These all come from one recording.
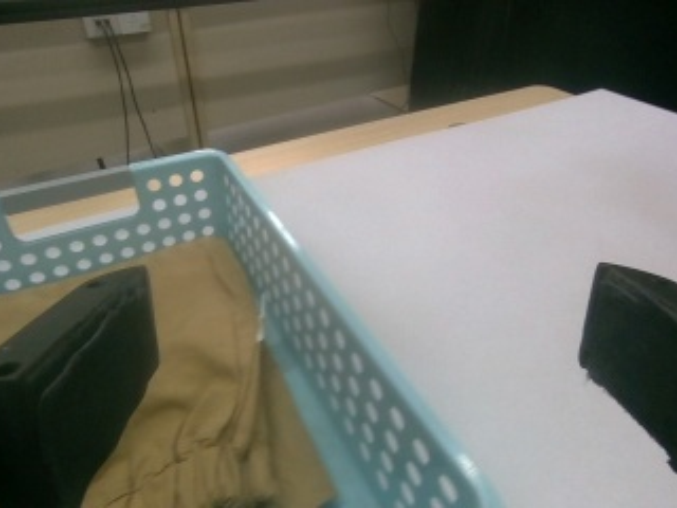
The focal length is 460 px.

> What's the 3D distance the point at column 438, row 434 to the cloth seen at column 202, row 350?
0.135 m
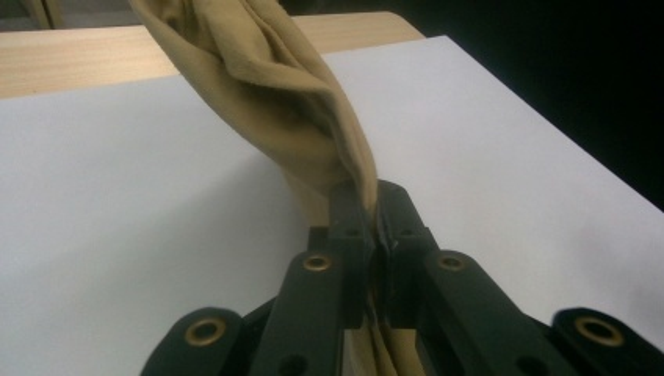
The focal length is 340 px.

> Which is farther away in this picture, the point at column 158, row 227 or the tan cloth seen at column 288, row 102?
the point at column 158, row 227
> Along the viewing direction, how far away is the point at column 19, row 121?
0.204 m
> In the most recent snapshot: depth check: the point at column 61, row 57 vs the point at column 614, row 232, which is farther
the point at column 614, row 232
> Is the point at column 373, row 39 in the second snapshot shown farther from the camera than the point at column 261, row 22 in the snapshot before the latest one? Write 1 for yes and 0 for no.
0
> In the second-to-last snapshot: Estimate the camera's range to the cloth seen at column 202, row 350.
0.240 m
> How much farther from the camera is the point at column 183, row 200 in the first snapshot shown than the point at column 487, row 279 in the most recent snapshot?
0.265 m
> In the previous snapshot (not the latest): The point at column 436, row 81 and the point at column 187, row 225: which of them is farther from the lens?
the point at column 436, row 81
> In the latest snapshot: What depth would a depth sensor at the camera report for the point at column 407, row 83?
0.385 m
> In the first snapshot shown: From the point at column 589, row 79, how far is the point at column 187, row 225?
1.219 m
